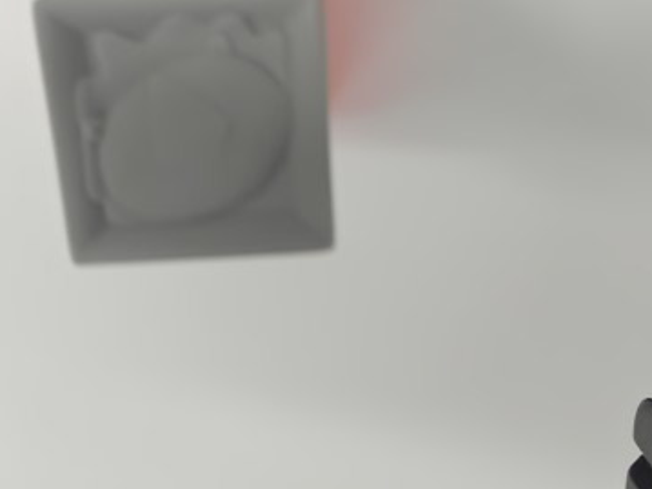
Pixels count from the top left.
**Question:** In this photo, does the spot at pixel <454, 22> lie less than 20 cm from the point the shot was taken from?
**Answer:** no

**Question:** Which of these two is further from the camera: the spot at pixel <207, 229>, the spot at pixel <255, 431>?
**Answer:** spot at pixel <255, 431>

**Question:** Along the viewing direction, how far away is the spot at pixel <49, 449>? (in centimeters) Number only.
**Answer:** 32.4

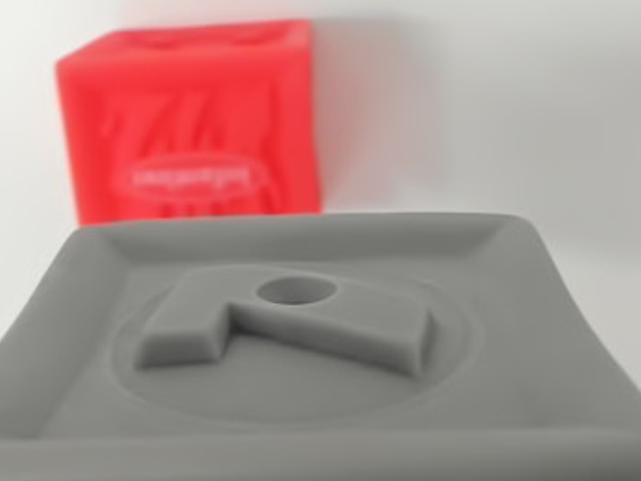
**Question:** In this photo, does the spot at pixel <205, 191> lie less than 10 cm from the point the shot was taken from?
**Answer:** no

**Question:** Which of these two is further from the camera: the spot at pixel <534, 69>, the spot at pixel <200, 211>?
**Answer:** spot at pixel <534, 69>

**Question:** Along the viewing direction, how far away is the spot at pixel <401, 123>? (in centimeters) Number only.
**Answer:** 25.5

